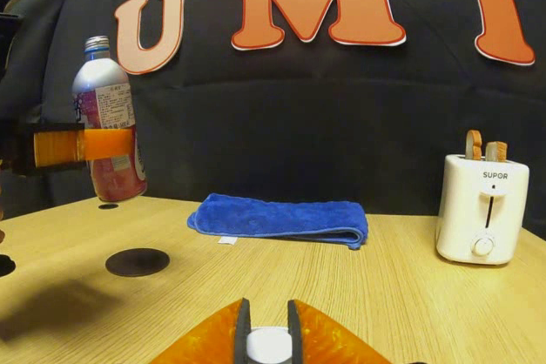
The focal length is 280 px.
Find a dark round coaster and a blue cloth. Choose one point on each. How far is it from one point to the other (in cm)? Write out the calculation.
Dark round coaster: pixel (137, 261), depth ≈ 37.9 cm
Blue cloth: pixel (330, 222), depth ≈ 49.8 cm
Difference across the image ≈ 32.0 cm
Depth difference = 49.8 − 37.9 = 11.9 cm
Distance = √(difference across the image² + depth difference²) = √(32.0² + 11.9²) = 34.1 cm
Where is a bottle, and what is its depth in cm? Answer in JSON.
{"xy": [121, 181], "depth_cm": 25.0}
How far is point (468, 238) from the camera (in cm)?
30.5
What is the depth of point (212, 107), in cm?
60.6
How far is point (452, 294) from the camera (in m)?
0.256
